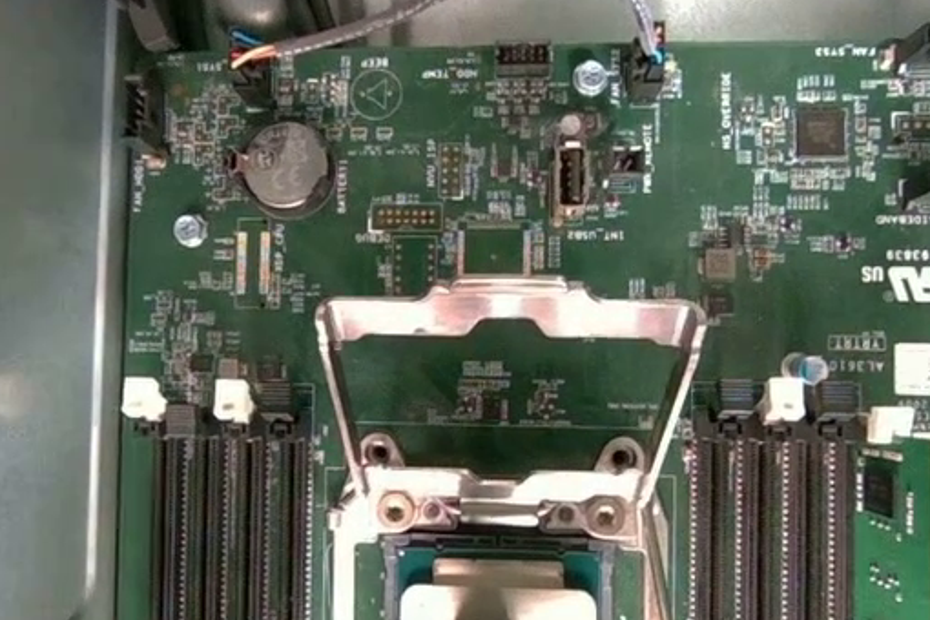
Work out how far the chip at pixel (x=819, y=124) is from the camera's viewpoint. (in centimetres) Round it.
16 cm.
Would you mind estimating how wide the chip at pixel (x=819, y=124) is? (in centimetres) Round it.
1 cm.
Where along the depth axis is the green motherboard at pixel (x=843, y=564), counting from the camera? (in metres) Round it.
0.15 m.
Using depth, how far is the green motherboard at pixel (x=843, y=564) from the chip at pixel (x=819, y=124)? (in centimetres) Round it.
10 cm.
